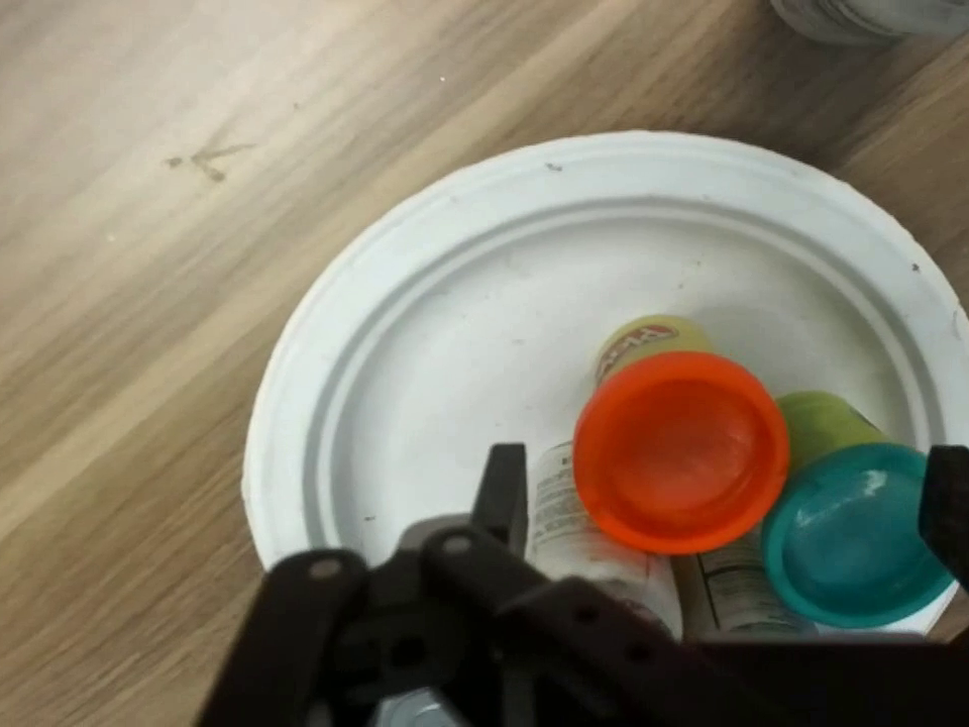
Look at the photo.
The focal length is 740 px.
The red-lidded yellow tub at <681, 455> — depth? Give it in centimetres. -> 17.3
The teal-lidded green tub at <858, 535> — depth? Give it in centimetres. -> 18.2
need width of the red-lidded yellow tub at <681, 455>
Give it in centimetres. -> 5.0
